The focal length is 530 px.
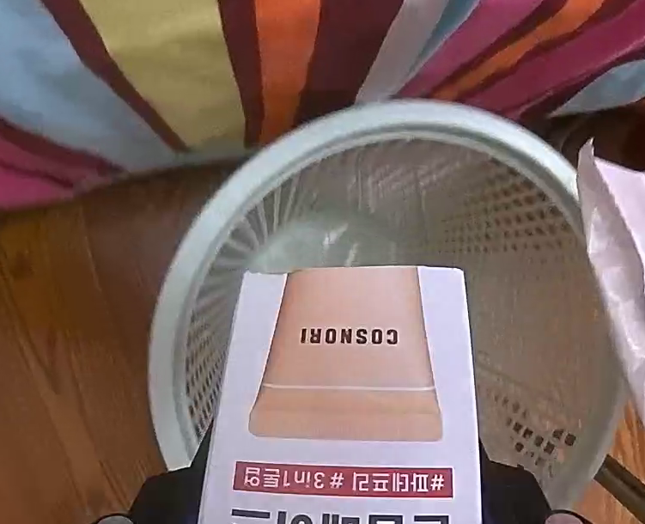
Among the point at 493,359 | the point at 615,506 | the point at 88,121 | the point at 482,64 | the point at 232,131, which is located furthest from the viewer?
the point at 615,506

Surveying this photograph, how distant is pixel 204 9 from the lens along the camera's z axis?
11.7 cm

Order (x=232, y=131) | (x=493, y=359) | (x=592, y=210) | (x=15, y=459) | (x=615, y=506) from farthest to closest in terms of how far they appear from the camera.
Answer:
(x=615, y=506) > (x=15, y=459) > (x=493, y=359) > (x=232, y=131) > (x=592, y=210)

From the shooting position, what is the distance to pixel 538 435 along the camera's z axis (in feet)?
0.963

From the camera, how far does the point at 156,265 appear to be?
1.403ft

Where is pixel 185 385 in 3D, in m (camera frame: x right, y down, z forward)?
(-0.062, 0.054, 0.227)

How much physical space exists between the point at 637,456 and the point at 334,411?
2.070ft

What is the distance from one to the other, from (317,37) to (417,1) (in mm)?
31

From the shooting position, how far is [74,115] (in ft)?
0.497

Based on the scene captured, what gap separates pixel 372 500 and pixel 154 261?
0.382m

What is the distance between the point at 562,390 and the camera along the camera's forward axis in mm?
289

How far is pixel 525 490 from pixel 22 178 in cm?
22.3

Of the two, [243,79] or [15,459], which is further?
[15,459]

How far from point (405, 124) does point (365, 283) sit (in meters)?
0.141

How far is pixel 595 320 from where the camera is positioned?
267 mm

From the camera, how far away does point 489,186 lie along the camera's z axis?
0.928ft

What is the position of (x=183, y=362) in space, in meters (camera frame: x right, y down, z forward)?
(-0.061, 0.043, 0.221)

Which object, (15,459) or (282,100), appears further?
(15,459)

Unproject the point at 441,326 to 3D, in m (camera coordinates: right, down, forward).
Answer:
(0.022, 0.012, 0.097)

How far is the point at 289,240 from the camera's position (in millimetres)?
429

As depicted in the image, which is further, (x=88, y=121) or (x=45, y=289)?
(x=45, y=289)

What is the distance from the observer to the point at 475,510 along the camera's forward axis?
0.246 feet

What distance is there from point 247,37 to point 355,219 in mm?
301
